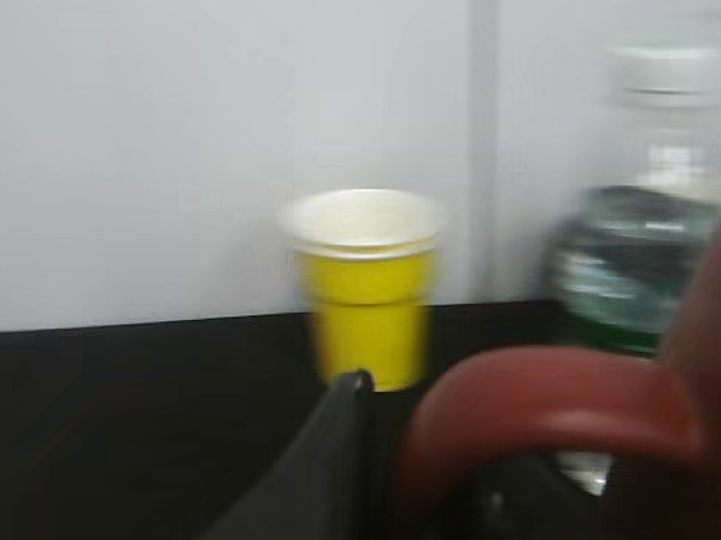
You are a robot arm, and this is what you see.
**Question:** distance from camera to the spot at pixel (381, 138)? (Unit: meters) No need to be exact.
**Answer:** 0.40

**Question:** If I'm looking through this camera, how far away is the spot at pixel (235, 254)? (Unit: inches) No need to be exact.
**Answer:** 17

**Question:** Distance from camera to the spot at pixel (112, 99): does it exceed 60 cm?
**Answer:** no

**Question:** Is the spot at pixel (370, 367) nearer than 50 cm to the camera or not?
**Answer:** yes

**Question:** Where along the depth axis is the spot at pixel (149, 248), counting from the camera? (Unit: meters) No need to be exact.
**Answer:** 0.42

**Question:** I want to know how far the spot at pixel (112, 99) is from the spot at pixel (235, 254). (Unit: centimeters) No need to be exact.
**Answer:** 11

